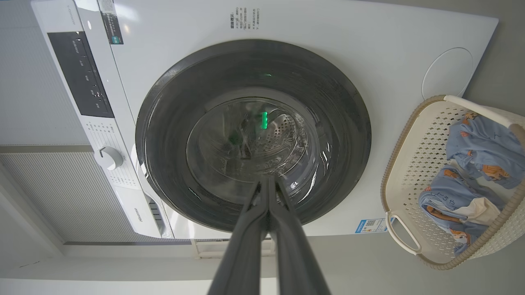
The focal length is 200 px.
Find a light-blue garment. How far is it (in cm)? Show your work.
Pixel: (449, 195)
Opposite edges: (440, 227), (476, 182)
Size in pixels = sqrt((476 - 440)**2 + (227 - 182)**2) = 58 px
Real size ~ 10.5 cm
Distance = focal length * real size / size in pixels = 200 * 10.5 / 58 = 36.2 cm
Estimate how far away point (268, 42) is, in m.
0.29
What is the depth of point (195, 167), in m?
0.45
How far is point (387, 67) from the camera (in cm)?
35.5
